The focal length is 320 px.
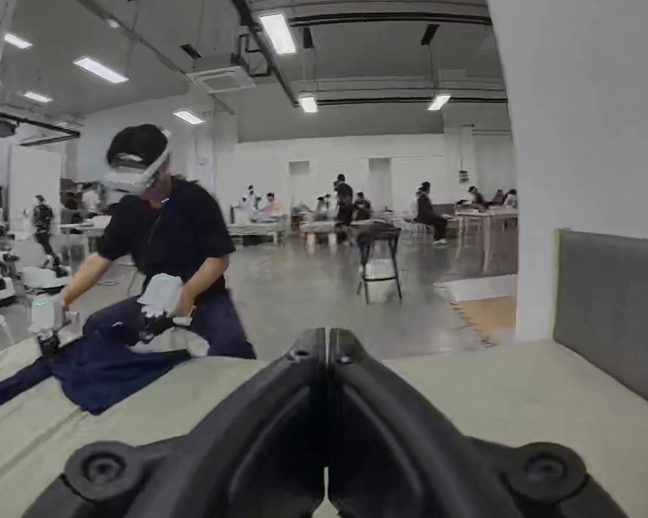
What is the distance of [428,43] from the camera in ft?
23.324

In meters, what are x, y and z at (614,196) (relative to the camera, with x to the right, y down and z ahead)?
(0.868, -0.139, 0.703)

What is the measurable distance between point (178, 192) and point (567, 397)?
1429 mm

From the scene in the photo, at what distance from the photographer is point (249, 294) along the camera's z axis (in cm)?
362.6

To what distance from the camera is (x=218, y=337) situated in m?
1.115

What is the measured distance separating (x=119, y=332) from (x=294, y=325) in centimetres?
171.6

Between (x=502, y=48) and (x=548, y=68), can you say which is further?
(x=502, y=48)

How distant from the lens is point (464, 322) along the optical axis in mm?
2398

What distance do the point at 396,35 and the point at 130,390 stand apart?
8.839 metres

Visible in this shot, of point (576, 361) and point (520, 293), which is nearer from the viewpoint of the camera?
point (576, 361)

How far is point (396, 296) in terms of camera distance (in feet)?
10.710

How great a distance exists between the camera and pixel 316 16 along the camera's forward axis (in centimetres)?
381.1

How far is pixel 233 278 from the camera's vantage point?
14.396 feet

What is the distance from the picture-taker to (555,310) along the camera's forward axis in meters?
0.917

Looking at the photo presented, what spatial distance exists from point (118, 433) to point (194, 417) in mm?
187

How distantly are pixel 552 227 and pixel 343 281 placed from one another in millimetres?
3142

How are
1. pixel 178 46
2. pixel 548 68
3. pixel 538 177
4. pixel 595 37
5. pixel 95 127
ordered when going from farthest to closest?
pixel 95 127 → pixel 178 46 → pixel 538 177 → pixel 548 68 → pixel 595 37

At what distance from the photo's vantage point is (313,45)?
7.283m

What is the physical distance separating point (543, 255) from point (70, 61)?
34.507 ft

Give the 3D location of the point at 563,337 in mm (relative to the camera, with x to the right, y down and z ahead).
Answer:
(772, 292, 868)

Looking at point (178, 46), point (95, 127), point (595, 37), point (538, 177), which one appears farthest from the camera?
point (95, 127)

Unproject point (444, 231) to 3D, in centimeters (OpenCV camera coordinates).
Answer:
(257.9, -54.4, 666.3)
